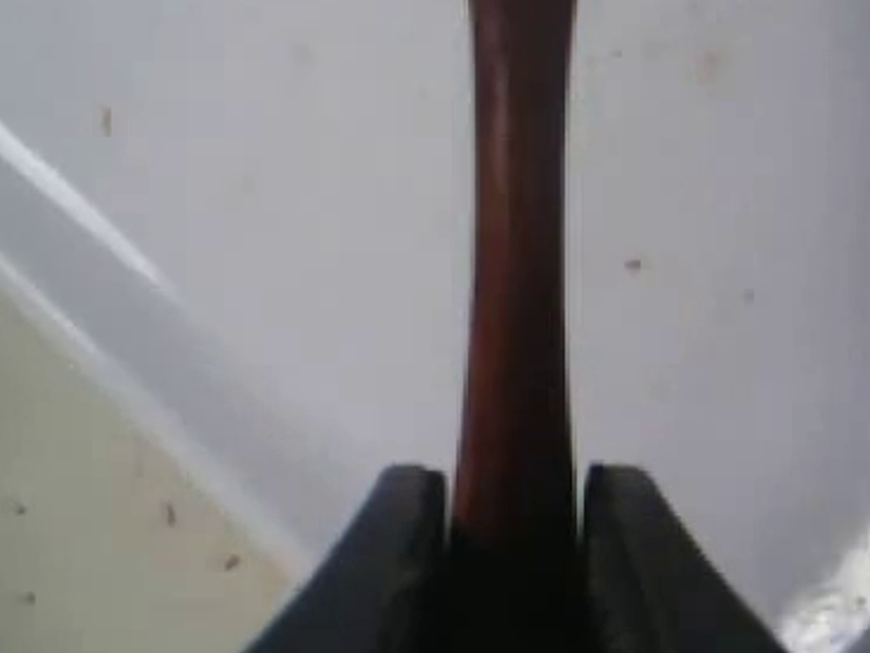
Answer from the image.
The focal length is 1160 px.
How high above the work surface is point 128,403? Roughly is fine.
roughly 0 centimetres

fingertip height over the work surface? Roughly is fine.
roughly 4 centimetres

